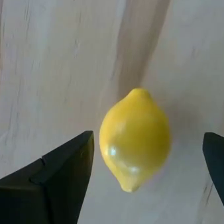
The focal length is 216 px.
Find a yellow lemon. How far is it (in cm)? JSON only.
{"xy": [135, 139], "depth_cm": 11.7}
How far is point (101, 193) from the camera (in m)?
0.159
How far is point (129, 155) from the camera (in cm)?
11.7
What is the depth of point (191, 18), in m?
0.147
